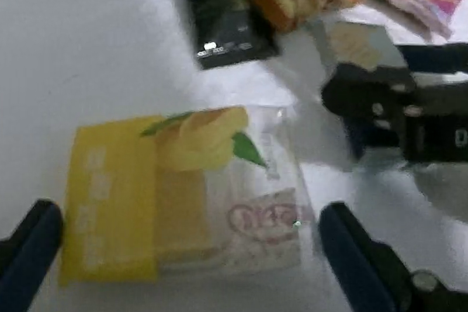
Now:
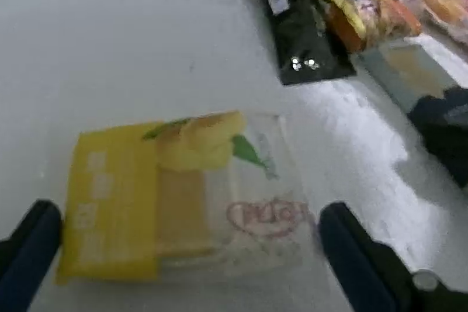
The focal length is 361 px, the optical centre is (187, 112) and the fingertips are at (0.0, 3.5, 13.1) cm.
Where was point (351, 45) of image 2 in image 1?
[278, 23]
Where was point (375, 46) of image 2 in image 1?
[307, 22]
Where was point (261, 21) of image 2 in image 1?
[183, 8]
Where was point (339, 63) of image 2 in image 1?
[263, 43]
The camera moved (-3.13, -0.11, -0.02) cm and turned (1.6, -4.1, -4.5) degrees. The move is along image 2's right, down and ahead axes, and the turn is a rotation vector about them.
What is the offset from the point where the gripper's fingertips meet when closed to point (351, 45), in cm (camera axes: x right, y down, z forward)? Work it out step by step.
Same point in image 1: (278, 23)
Lens distortion: too large to triangulate
Depth ≈ 21.6 cm
Right of the camera ≈ 10.7 cm
Down from the camera ≈ -4.4 cm
Offset = (right, down, depth) − fingertips = (10.7, -4.4, 21.6) − (0.0, 3.5, 13.1) = (10.7, -7.9, 8.5) cm
Between the fingers? no
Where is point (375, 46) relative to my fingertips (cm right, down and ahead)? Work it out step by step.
Same point in image 1: (307, 22)
Lens distortion: too large to triangulate
Depth ≈ 22.4 cm
Right of the camera ≈ 13.1 cm
Down from the camera ≈ -4.6 cm
Offset = (right, down, depth) − fingertips = (13.1, -4.6, 22.4) − (0.0, 3.5, 13.1) = (13.1, -8.1, 9.3) cm
Between the fingers? no
